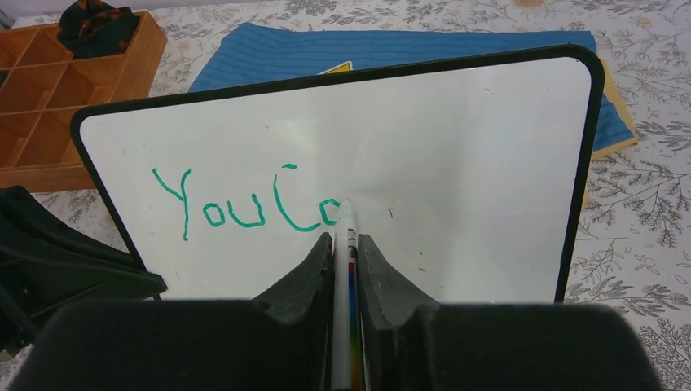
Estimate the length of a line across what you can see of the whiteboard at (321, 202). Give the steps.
True size: about 30.0 cm
Endpoints: (119, 227), (585, 170)
Size in the image = sqrt((585 - 119)^2 + (227 - 170)^2) = 469 px
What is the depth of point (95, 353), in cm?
3.1
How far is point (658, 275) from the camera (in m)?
0.30
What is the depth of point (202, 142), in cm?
21.0
